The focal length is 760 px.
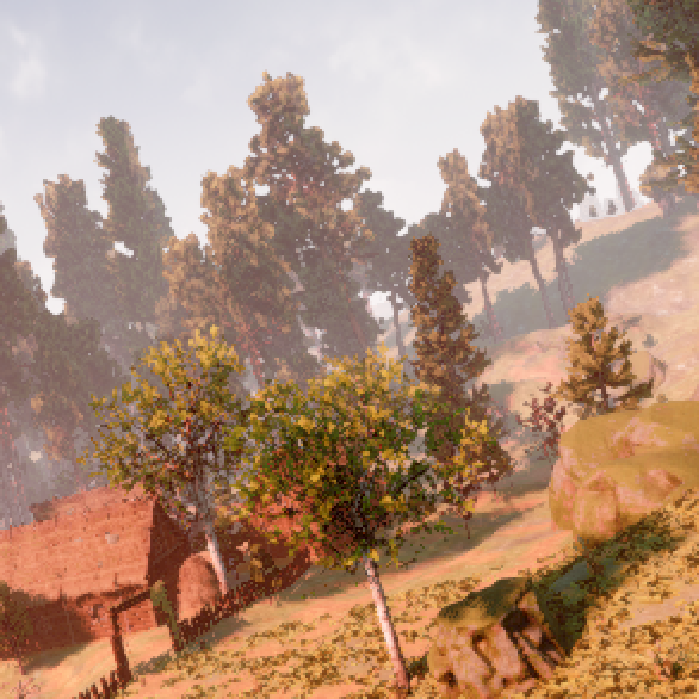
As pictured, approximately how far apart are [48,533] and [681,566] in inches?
1628

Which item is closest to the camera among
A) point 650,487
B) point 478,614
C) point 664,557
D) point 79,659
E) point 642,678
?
point 642,678

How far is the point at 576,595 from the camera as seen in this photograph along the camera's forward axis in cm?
2502

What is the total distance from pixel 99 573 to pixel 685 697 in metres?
38.5

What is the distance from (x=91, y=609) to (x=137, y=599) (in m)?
13.7

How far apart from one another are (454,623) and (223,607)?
23429 millimetres

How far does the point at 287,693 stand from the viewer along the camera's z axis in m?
27.9

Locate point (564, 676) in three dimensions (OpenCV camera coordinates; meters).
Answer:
(5.44, 8.68, 20.53)

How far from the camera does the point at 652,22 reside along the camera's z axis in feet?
259

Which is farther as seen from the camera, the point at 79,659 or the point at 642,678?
the point at 79,659

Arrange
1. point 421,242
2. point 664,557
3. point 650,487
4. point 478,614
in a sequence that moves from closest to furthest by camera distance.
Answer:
point 478,614, point 664,557, point 650,487, point 421,242

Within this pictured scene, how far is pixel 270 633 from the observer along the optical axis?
3658 cm

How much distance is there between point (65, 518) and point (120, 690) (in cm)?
2013

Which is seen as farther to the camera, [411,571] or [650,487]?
[411,571]

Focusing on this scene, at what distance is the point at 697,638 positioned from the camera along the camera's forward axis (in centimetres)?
1965

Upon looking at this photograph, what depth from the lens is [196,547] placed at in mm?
56180

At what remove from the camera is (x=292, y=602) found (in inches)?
1684

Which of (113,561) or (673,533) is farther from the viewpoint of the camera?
(113,561)

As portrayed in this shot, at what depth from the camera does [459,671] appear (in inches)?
839

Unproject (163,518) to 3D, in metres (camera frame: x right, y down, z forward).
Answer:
(-13.48, 12.22, 52.19)

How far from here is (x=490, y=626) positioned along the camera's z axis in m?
21.1

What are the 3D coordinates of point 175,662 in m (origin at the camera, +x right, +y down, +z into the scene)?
(-8.57, 15.22, 35.16)

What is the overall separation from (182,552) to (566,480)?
27659 mm
